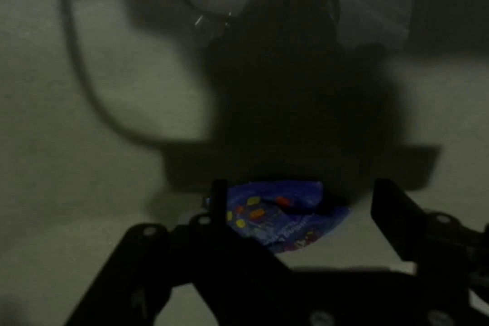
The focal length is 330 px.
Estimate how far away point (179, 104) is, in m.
0.171
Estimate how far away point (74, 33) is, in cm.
15.3
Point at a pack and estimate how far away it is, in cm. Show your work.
Location: (282, 218)
Opposite edges: (286, 179), (288, 251)
Apparent size = sqrt((288 - 286)**2 + (251 - 179)**2) = 72 px
Physical size ~ 4.0 cm
Distance = focal length * physical size / apparent size = 330 * 4.0 / 72 = 18.3 cm
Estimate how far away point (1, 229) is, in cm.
23.2
